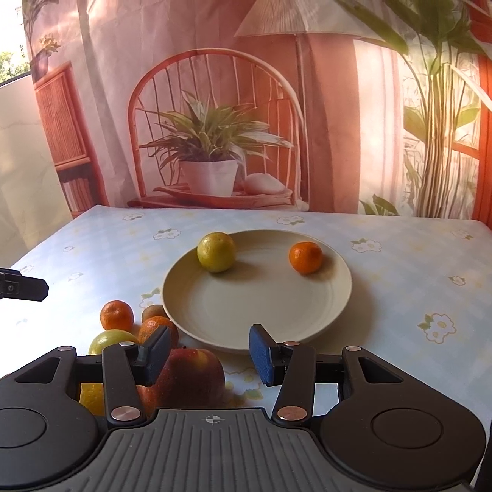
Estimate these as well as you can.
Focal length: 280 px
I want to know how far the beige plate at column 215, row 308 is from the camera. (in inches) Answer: ~11.5 inches.
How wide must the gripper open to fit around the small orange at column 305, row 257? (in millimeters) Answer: ~39 millimeters.
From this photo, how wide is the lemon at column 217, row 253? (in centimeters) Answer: ~4.5 centimeters.
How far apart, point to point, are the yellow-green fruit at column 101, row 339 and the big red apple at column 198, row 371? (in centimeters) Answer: ~10.5 centimeters.
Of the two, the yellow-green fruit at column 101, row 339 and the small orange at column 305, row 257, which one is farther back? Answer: The small orange.
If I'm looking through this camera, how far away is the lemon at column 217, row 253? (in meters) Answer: ~0.319 meters.
